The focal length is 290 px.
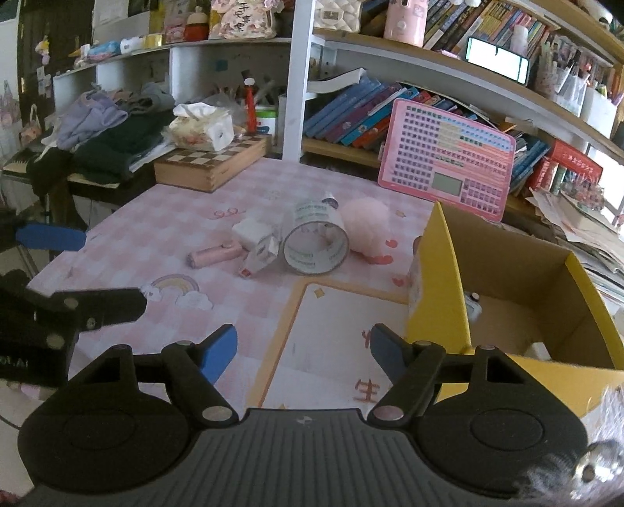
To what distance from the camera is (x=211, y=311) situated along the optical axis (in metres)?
0.309

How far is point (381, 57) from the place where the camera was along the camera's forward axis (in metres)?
0.672

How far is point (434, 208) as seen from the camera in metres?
0.319

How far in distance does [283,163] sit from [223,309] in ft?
1.502

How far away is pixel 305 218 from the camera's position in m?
0.329

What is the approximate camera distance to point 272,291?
34.2 cm

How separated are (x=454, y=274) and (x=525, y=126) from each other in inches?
27.49

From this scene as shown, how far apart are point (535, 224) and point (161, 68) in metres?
1.406

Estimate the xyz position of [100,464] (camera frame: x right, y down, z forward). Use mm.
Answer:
(-35, 36, 32)

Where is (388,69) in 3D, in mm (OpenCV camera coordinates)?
(252, -549, 683)

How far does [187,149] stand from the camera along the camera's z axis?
571 mm

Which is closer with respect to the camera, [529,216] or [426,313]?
[426,313]

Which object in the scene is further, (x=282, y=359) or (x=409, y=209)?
(x=409, y=209)

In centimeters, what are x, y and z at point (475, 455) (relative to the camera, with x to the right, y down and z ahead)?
(3.1, 3.5, 3.6)

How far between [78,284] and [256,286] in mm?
251

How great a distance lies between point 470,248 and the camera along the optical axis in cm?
33.5

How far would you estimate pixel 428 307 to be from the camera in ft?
0.847

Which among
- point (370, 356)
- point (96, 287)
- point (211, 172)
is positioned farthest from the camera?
point (211, 172)

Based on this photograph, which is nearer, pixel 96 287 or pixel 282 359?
pixel 282 359

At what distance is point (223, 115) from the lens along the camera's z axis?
21.65 inches

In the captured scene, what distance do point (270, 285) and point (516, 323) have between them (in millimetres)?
352

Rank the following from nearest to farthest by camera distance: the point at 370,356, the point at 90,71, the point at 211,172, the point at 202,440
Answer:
the point at 202,440, the point at 370,356, the point at 211,172, the point at 90,71

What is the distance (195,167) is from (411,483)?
55.8 cm
